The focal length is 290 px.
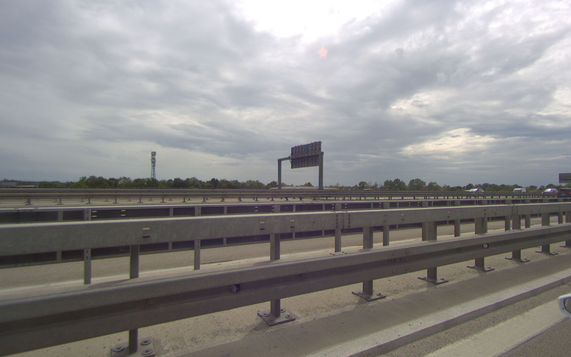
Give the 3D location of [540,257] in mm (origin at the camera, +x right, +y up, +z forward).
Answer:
(4962, -1470, 5650)

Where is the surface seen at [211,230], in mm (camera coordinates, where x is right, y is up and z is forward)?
(-2270, -1517, 9014)

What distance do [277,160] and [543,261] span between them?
188 feet

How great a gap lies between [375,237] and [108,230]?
781 centimetres

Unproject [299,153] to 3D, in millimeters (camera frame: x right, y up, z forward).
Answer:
(2533, 4487, 54772)

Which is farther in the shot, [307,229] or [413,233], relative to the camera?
[413,233]

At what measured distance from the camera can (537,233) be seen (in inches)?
213

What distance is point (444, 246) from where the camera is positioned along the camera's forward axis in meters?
3.90

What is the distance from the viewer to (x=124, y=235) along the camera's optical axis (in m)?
8.04

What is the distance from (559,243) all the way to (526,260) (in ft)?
8.24

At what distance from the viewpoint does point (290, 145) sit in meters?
58.8

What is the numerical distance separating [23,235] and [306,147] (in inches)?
1898

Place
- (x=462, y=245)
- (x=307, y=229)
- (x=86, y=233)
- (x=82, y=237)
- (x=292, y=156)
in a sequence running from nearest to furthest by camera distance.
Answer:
(x=307, y=229)
(x=462, y=245)
(x=82, y=237)
(x=86, y=233)
(x=292, y=156)

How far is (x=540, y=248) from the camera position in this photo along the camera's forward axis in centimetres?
636

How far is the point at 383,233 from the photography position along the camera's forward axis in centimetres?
626

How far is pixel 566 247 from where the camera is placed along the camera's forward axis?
6.63m

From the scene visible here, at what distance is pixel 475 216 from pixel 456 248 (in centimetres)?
127

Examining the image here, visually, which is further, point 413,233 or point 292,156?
point 292,156

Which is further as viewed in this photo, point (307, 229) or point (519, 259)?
point (519, 259)

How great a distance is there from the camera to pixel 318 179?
49.4m

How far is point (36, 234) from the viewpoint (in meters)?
7.86

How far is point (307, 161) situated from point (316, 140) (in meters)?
4.09

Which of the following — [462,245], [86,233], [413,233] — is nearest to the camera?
[462,245]
